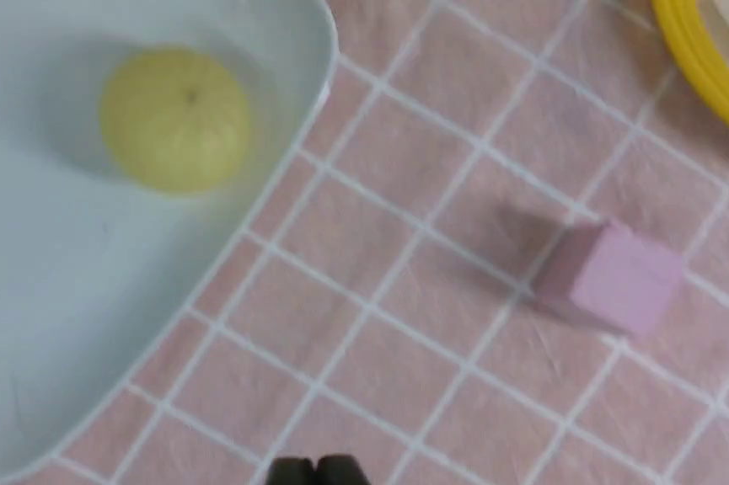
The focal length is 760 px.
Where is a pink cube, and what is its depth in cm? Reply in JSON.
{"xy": [606, 285], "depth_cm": 28.4}
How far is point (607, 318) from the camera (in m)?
0.29
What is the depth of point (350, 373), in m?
0.32
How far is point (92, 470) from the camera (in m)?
0.32
